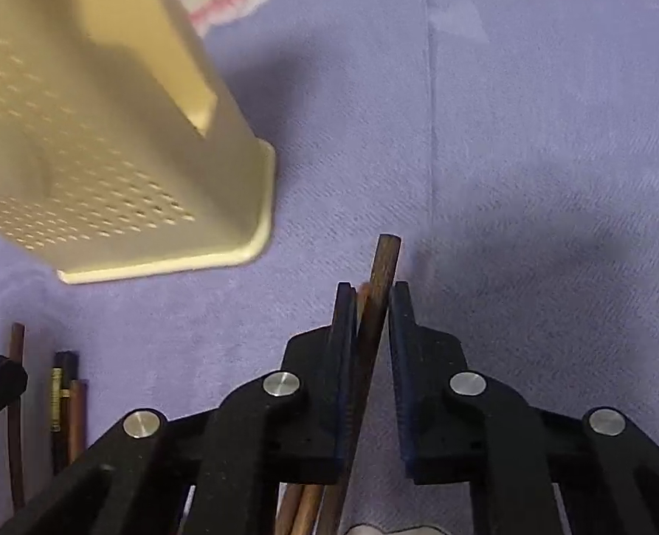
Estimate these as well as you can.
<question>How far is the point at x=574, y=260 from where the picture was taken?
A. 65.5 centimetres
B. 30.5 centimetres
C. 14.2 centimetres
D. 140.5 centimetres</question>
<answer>C. 14.2 centimetres</answer>
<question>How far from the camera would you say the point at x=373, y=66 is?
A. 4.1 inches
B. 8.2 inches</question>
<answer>B. 8.2 inches</answer>
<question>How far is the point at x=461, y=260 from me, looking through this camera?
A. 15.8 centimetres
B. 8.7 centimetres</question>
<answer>A. 15.8 centimetres</answer>
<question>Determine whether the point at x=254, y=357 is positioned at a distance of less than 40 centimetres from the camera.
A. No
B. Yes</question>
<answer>B. Yes</answer>
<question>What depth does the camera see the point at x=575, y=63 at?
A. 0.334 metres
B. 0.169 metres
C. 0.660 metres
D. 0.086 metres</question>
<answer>B. 0.169 metres</answer>
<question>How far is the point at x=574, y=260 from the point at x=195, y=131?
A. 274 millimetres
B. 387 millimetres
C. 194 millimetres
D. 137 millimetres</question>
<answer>D. 137 millimetres</answer>
